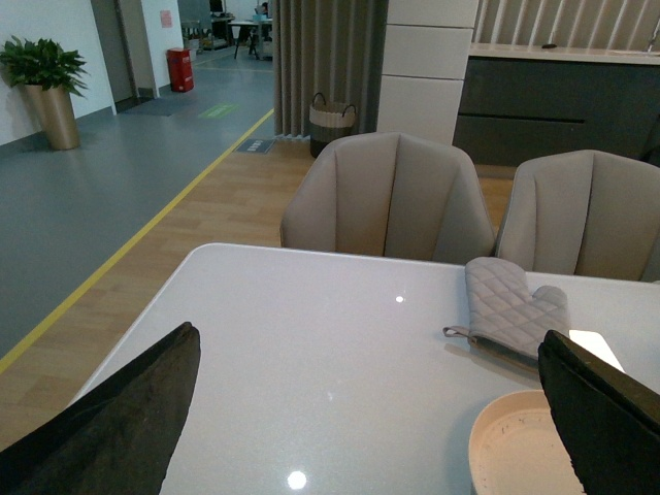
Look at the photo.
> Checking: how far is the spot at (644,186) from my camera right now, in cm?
Seen from the camera, the spot at (644,186) lies at a depth of 87.2 cm.
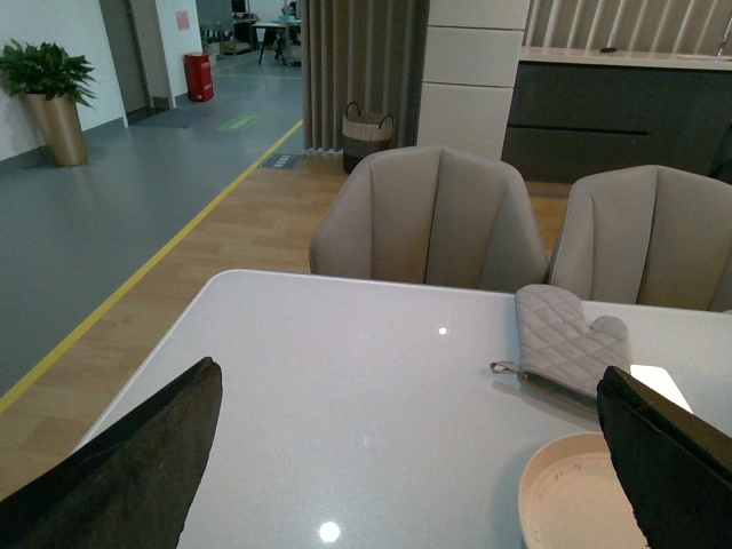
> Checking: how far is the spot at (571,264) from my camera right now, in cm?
Seen from the camera, the spot at (571,264) lies at a depth of 86.3 cm.
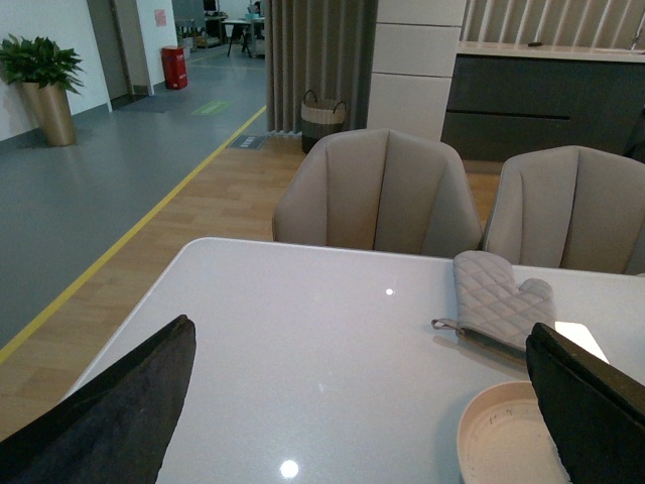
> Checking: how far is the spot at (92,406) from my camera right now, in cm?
Seen from the camera, the spot at (92,406) lies at a depth of 6.7 cm.
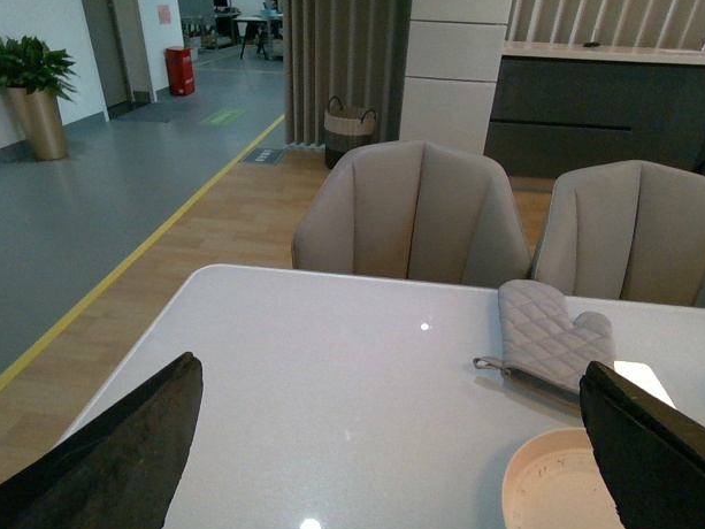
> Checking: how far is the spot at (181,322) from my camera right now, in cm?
Seen from the camera, the spot at (181,322) lies at a depth of 69.1 cm.
